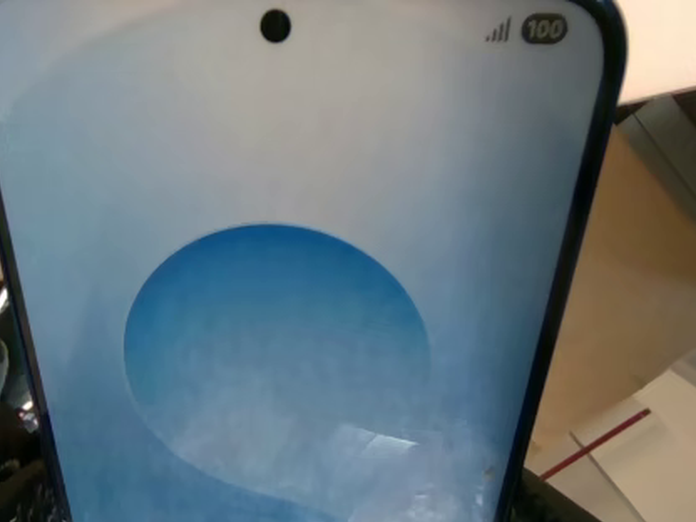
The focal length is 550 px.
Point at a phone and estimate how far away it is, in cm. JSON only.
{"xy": [290, 173], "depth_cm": 6.7}
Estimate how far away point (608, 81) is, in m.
0.061
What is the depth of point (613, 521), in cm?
265.7
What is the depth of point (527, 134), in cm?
6.4
